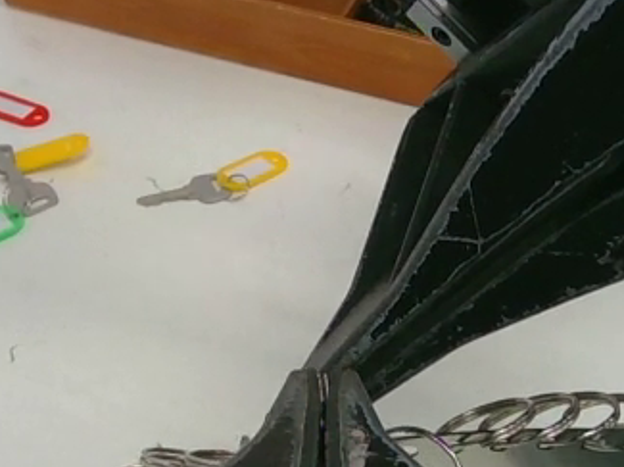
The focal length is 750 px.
Input: Along the gripper's forward direction, how far do the fingertips have left to the yellow key located at <70, 147>? (Unit: inches) Round it. Spell it out.
Output: Ten inches
Input: Should the TCP slide left or right to align with the yellow tag located at <262, 166>?
Output: Left
Input: does the red tag located at <2, 106> fall within 32 inches of gripper tips
Answer yes or no.
Output: Yes
Input: Is the yellow key located at <70, 147> leftwards compared to the claw? Answer yes or no.
Output: Yes
Input: In the direction the gripper is pointing, how far off is the yellow tag located at <262, 166>? (Unit: inches) Round it. Spell it out.
Output: Ten inches
